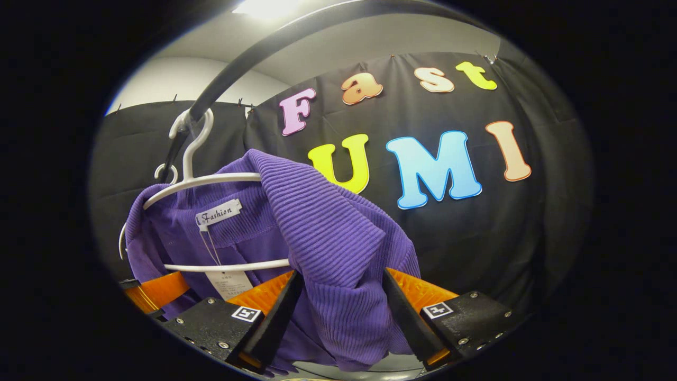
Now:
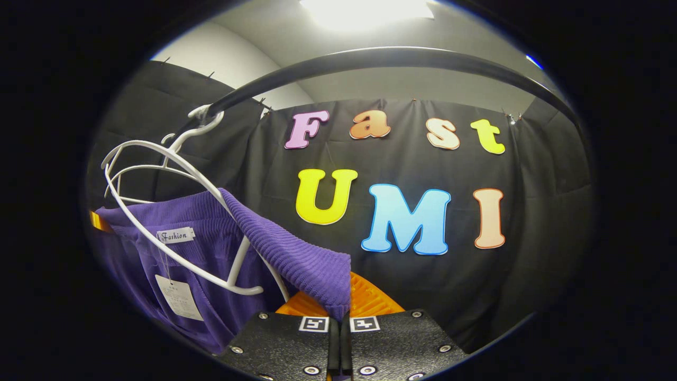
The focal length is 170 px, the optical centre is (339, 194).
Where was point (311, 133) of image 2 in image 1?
[304, 113]
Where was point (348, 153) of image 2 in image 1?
[349, 120]
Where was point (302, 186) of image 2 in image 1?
[316, 165]
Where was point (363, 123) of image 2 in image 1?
[352, 88]
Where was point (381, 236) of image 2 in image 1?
[414, 191]
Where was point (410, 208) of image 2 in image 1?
[433, 155]
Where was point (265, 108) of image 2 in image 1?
[246, 107]
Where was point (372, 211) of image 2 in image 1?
[396, 167]
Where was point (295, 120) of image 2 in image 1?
[283, 106]
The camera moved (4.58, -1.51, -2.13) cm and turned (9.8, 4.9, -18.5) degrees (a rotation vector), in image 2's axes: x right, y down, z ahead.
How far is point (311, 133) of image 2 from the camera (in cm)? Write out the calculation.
Match in image 1: (304, 113)
Lens distortion: too large to triangulate
Estimated depth ≈ 93.1 cm
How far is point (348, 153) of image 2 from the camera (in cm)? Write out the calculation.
Match in image 1: (349, 120)
Lens distortion: too large to triangulate
Estimated depth ≈ 80.0 cm
